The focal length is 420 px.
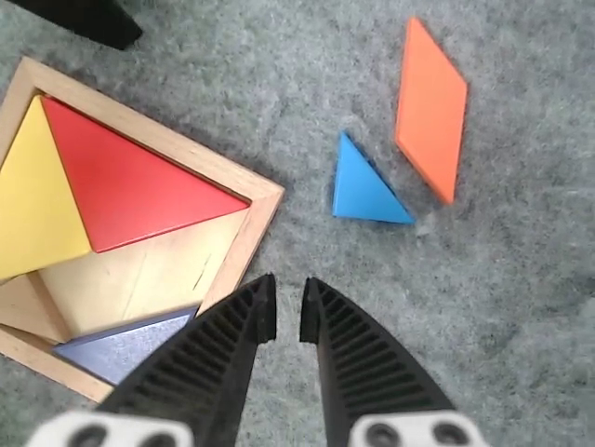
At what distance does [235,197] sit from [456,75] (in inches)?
3.95

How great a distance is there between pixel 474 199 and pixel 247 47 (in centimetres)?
11.5

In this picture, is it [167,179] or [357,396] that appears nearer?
[357,396]

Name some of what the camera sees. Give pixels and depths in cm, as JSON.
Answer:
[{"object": "blue triangle", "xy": [364, 191], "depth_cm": 17.1}, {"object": "yellow triangle", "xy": [33, 206], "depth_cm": 17.3}, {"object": "orange parallelogram", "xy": [429, 106], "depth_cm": 16.6}, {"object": "red triangle", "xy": [131, 186], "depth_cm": 17.2}, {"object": "wooden tray", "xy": [168, 145], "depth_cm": 17.1}]

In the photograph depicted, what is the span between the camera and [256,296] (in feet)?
0.397

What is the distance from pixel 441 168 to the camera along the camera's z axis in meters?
0.168

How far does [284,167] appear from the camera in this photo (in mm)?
179

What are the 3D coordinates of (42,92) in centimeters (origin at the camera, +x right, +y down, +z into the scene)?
(-10.8, -5.4, 17.2)

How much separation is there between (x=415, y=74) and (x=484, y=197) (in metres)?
0.059

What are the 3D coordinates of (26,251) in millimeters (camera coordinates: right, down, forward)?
(-116, 12, 174)

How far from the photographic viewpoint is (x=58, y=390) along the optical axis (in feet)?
0.629

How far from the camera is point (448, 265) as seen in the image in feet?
0.595

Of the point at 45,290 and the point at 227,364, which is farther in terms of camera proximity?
the point at 45,290

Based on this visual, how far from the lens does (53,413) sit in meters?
0.193

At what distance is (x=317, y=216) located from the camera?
181mm

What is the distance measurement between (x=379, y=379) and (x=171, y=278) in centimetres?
12.2

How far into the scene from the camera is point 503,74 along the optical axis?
173 mm
